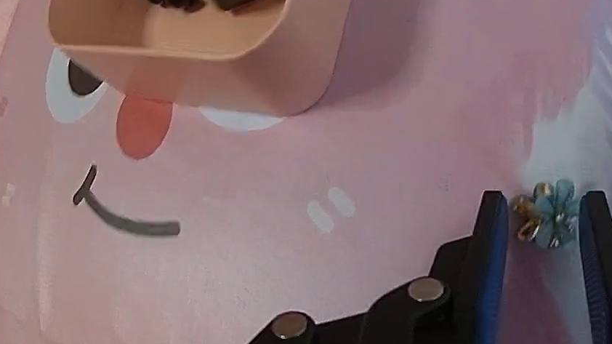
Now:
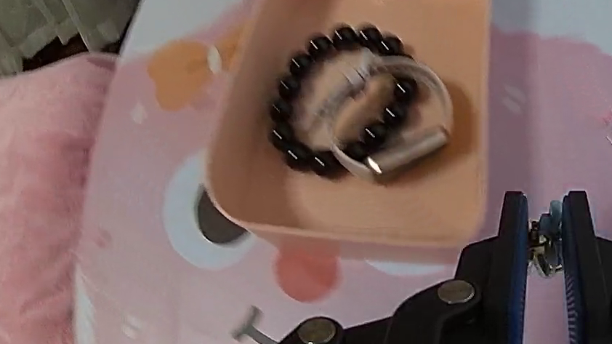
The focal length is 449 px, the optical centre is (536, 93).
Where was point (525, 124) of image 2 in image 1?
out of view
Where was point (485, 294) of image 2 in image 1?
on the gripper
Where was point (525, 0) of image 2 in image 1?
out of view
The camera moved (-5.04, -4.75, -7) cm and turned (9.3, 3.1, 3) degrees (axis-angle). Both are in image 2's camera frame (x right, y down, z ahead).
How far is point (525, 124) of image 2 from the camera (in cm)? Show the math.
Same point in image 1: out of view, so can't triangulate
Depth by eye ≈ 24.8 cm
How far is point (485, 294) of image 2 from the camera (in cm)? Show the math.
Same point in image 1: it moves with the camera, so can't triangulate
Depth by eye ≈ 8.1 cm
